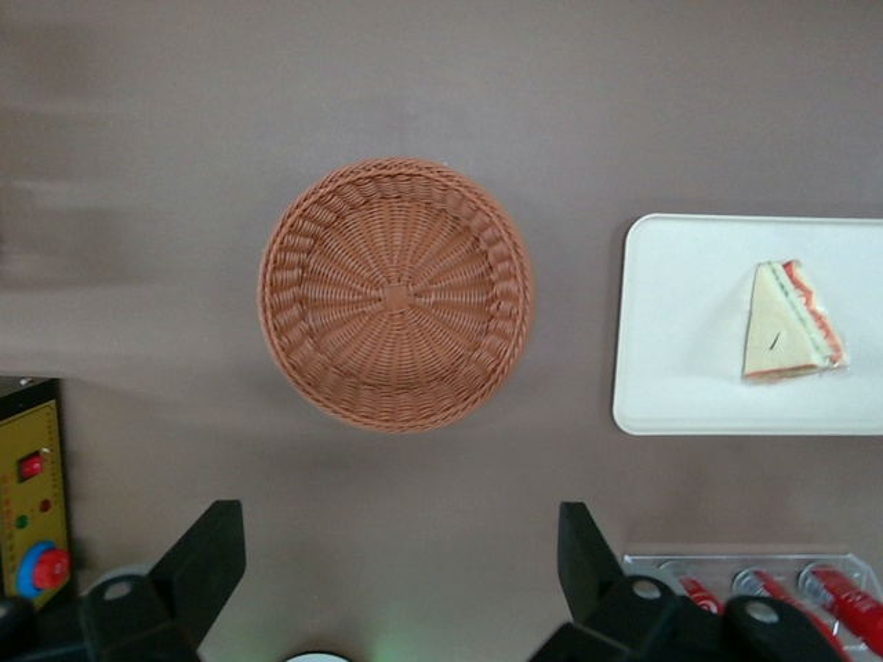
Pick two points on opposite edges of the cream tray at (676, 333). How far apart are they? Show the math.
True size ~ 26.9 cm
Edge pixels: (747, 217), (747, 435)
Size in pixels = 435 - 217 = 218 px
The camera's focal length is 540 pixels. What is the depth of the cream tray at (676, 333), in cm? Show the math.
Distance from the camera = focal length * true size / size in pixels = 540 * 26.9 / 218 = 66.6 cm
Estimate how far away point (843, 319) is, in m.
0.65
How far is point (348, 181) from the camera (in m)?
0.55
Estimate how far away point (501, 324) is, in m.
0.60
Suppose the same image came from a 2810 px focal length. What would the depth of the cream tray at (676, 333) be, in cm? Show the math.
Distance from the camera = focal length * true size / size in pixels = 2810 * 26.9 / 218 = 346.7 cm
